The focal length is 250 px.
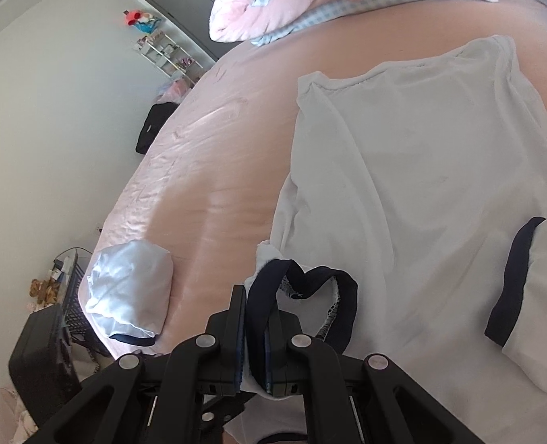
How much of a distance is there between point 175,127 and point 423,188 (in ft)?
2.751

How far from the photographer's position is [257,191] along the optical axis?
304 mm

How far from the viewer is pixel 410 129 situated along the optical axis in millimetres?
204

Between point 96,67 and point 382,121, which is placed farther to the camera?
point 96,67

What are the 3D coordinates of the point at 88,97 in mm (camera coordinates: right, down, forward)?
(-1533, -1078, 1477)

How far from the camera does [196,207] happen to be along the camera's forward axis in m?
0.378

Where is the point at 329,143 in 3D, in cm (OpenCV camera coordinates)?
(6.0, -8.3, 25.0)

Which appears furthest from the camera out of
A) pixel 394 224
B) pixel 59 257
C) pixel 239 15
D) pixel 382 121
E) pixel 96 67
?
pixel 96 67

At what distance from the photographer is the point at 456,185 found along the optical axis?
0.150 meters

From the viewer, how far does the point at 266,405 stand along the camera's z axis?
135 millimetres

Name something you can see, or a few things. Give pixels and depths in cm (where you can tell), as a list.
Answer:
- dark bag [153, 128]: 176.9 cm
- black cart [42, 350]
- white T-shirt [429, 172]: 17.1 cm

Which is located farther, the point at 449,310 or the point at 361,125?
the point at 361,125

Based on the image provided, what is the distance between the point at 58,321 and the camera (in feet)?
0.330

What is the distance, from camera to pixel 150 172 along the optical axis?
68.7cm

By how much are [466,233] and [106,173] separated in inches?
85.77

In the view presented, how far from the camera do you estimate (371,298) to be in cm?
13.9

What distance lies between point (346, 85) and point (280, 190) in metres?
0.187

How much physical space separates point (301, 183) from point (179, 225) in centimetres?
23.6
